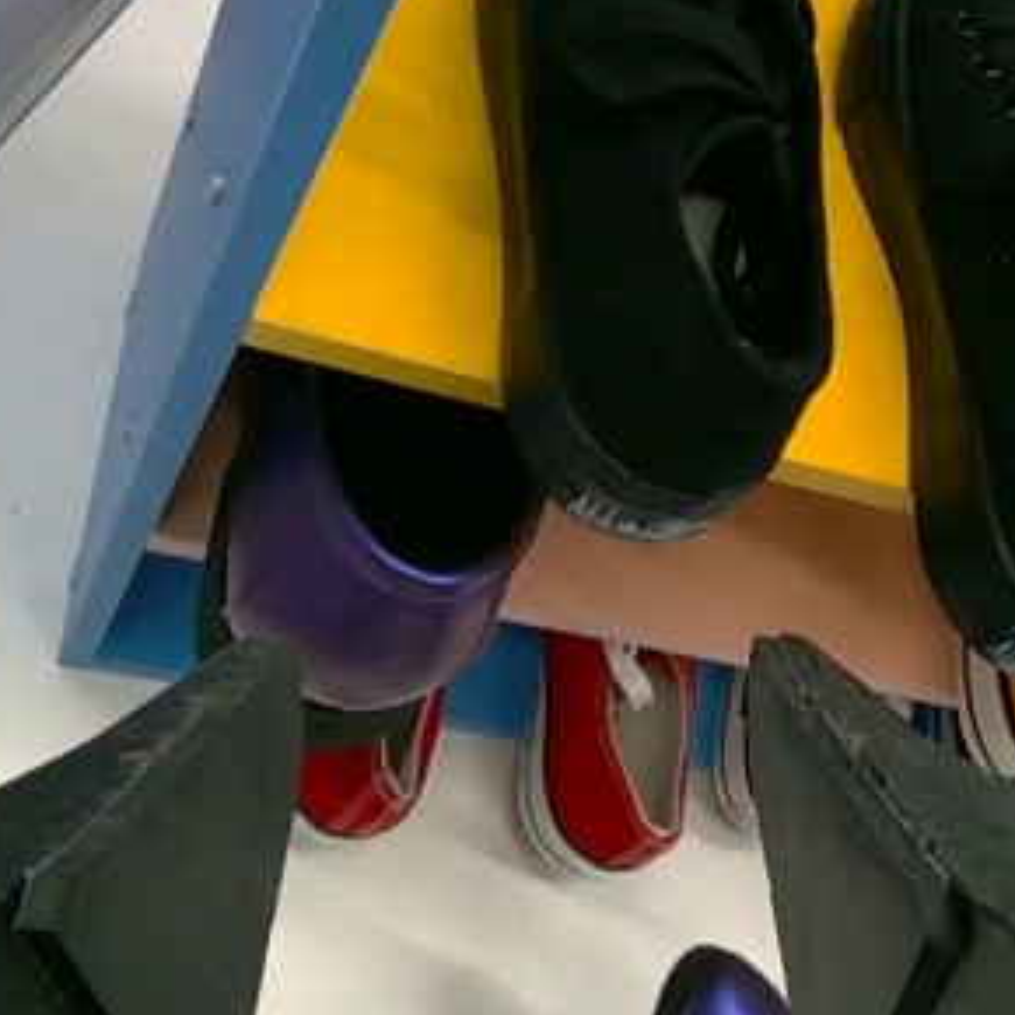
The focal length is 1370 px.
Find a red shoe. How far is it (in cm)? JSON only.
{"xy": [610, 747], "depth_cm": 53.5}
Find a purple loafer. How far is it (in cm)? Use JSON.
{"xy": [376, 505], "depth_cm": 34.9}
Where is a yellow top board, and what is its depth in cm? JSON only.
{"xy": [383, 285], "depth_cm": 32.8}
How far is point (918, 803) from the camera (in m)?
0.09
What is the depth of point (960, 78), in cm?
38.6
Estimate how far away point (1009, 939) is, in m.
0.07
